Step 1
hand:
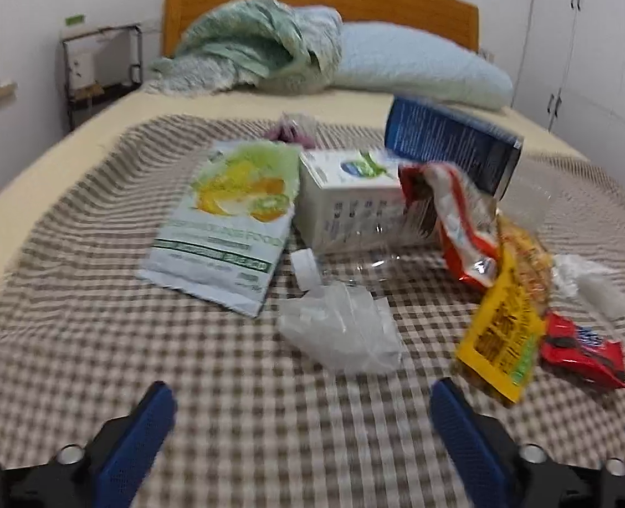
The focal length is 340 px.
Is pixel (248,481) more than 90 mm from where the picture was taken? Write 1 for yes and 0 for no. 1
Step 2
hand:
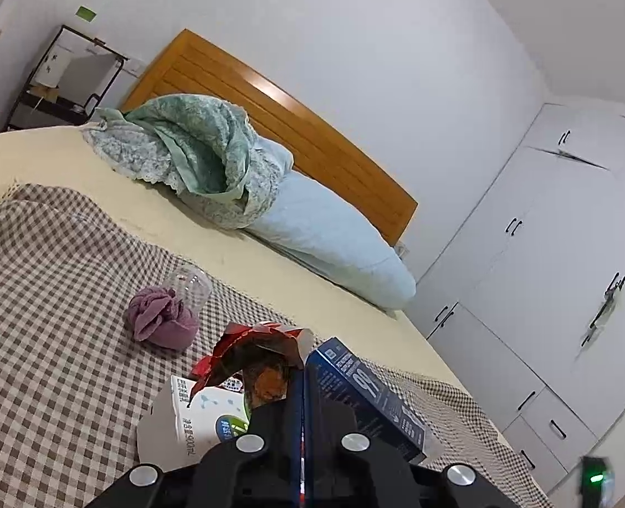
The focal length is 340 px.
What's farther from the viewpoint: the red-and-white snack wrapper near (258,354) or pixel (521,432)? Pixel (521,432).
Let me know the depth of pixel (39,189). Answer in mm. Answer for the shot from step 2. About 347 mm.
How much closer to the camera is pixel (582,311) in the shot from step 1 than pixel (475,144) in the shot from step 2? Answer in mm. 1899 mm.
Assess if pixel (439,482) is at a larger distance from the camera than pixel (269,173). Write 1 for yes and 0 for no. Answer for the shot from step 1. 0
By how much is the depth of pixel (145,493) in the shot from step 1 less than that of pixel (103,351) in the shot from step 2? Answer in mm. 144 mm.
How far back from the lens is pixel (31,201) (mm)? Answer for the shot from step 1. About 370 mm.
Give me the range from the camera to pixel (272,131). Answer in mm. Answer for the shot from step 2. About 1705 mm.
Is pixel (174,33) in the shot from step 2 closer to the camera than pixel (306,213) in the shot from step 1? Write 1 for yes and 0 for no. 0
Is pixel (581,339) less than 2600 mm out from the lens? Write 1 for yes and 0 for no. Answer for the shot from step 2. 1
